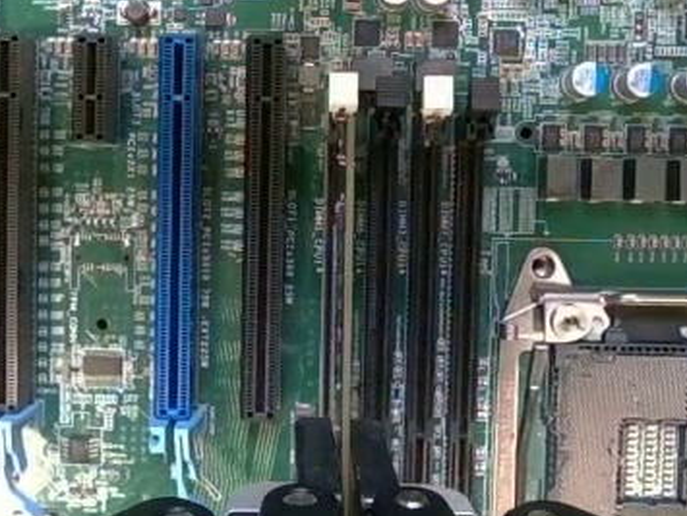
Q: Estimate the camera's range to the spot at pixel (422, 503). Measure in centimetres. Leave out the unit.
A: 11
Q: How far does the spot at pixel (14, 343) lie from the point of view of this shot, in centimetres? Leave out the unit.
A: 18
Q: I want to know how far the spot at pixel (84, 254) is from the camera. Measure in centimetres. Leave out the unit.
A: 18
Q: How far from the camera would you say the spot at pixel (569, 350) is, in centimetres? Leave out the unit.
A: 19
